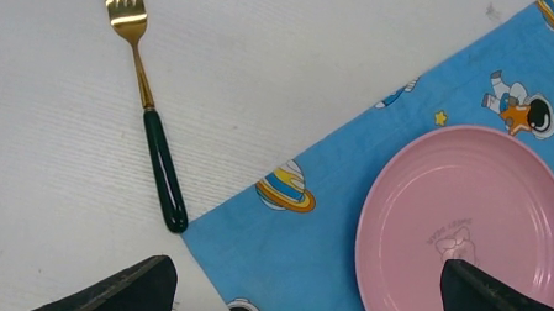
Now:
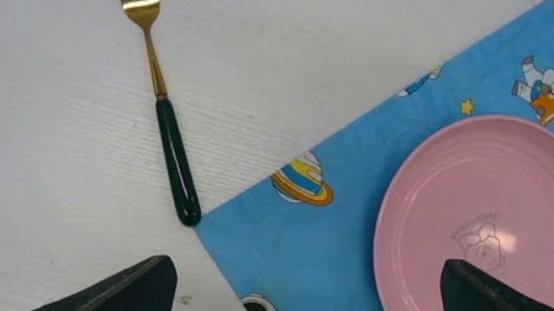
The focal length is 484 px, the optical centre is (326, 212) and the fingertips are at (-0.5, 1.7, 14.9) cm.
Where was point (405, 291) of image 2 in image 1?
[386, 294]
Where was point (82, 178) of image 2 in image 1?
[70, 187]
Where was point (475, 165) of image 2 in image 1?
[450, 173]
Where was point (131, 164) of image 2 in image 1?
[119, 173]
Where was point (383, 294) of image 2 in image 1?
[365, 297]
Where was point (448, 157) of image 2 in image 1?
[424, 165]
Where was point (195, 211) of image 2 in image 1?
[182, 218]
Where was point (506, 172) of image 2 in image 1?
[479, 179]
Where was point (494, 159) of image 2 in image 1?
[467, 167]
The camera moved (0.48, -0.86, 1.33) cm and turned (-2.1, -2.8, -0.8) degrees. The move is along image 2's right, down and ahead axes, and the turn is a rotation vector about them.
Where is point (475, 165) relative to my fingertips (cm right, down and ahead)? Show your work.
In image 1: (450, 173)
Lens distortion: small
Corrected for the turn = (450, 173) rotated by (2.1, 2.8, 0.8) degrees = (477, 156)
Shift in y = 156 − 165 = -9 px, too small to triangulate
Depth by eye ≈ 36.4 cm
Right of the camera = (x − centre x) × depth ÷ focal length = (475 − 326) × 36.4 ÷ 484 = 11.2 cm
Down from the camera = (y − centre y) × depth ÷ focal length = (165 − 212) × 36.4 ÷ 484 = -3.5 cm
Offset = (right, down, depth) − fingertips = (11.2, -3.5, 36.4) − (-0.5, 1.7, 14.9) = (11.7, -5.2, 21.5) cm
Would the fingertips close on that exact spot? no
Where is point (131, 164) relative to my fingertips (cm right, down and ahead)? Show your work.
In image 1: (119, 173)
Lens distortion: small
Corrected for the turn = (119, 173) rotated by (2.1, 2.8, 0.8) degrees = (146, 153)
Shift in x = 146 − 131 = 15 px
Pixels from centre = 146 − 326 = -180 px
Depth = (focal length × move right − pixels from centre × move ahead) ÷ shift = (484 × 0.48 − (-180) × 1.33) ÷ 15 = (232.32 − (-239.4)) ÷ 15 = 471.72 ÷ 15 = 31.4 cm
Right of the camera = (x − centre x) × depth ÷ focal length = (131 − 326) × 31.4 ÷ 484 = -12.7 cm
Down from the camera = (y − centre y) × depth ÷ focal length = (164 − 212) × 31.4 ÷ 484 = -3.1 cm
Offset = (right, down, depth) − fingertips = (-12.7, -3.1, 31.4) − (-0.5, 1.7, 14.9) = (-12.2, -4.8, 16.5) cm
Would the fingertips close on that exact spot? no
